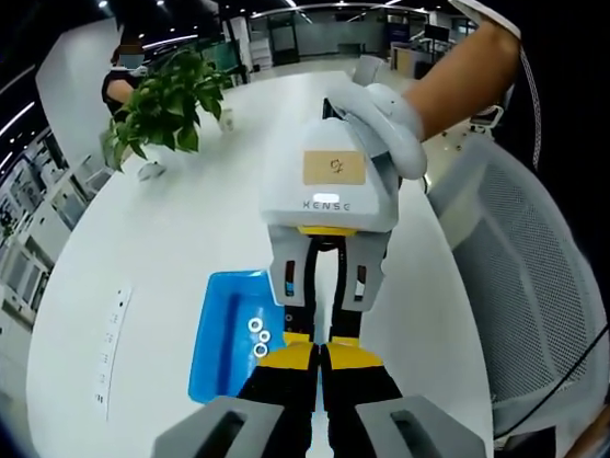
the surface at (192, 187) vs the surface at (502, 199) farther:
The surface at (192, 187)
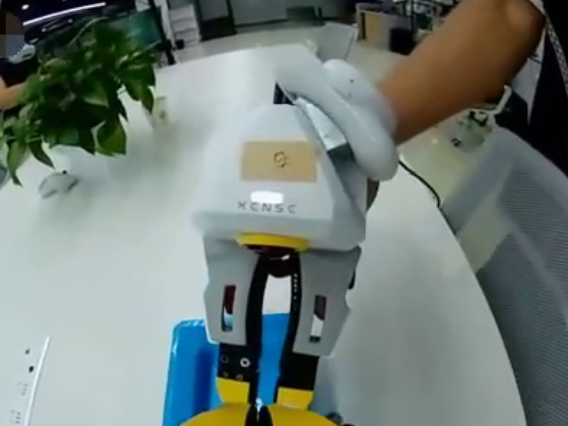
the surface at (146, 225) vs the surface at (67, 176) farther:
The surface at (67, 176)
